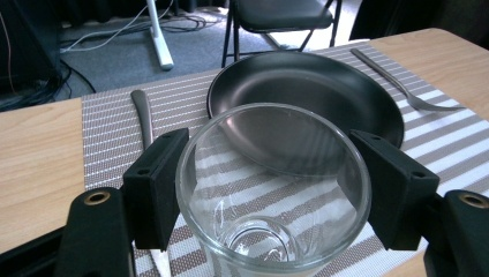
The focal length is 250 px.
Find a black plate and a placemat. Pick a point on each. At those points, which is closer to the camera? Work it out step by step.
Black plate: pixel (302, 80), depth: about 32.2 cm
Placemat: pixel (445, 135), depth: about 28.7 cm
Comparison: 28.7 < 32.2
Closer: placemat
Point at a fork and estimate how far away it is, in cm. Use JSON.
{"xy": [416, 102], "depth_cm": 32.2}
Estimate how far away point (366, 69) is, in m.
0.372
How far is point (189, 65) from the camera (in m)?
1.372
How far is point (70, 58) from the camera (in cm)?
138.4
